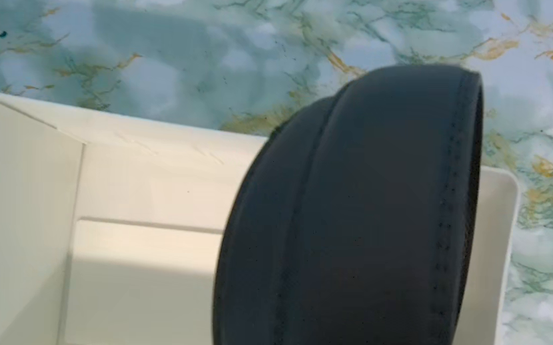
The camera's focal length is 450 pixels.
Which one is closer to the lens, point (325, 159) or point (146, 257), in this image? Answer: point (325, 159)
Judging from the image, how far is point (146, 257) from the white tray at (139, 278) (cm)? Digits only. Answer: 1.1
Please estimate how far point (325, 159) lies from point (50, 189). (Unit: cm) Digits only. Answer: 18.6
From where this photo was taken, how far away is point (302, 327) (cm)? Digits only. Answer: 8.5
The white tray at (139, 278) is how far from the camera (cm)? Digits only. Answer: 25.2
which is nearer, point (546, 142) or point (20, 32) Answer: point (546, 142)
